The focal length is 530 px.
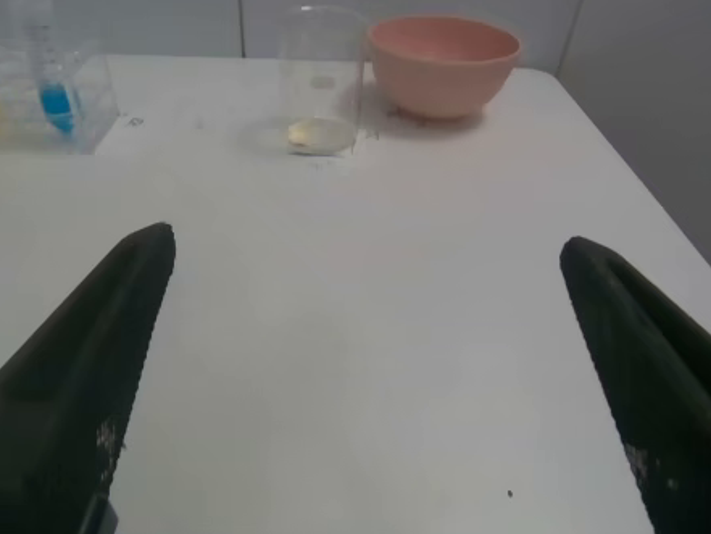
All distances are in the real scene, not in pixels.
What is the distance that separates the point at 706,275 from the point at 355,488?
296 mm

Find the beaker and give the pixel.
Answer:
(323, 84)

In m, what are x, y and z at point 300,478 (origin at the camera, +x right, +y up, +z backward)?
(-0.025, -0.097, -0.239)

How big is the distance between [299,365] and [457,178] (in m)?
0.243

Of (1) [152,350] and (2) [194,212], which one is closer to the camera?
(1) [152,350]

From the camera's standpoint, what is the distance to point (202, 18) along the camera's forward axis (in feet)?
2.035

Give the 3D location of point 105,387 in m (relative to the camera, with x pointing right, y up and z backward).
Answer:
(-0.039, -0.019, -0.079)

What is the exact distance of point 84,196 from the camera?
1.316 feet

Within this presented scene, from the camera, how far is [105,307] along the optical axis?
0.085 metres

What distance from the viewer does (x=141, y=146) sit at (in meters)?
0.467

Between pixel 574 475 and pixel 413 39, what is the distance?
47.4 centimetres

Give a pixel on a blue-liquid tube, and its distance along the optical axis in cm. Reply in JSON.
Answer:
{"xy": [50, 84], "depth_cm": 42.3}

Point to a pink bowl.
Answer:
(445, 63)

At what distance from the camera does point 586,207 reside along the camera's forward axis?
434 millimetres

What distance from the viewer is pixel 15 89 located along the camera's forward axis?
436 mm

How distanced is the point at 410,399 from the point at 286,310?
94 mm

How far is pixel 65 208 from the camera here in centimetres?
38.7

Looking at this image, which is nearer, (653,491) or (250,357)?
(653,491)

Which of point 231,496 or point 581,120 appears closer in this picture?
point 231,496

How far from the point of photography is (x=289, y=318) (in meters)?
0.316
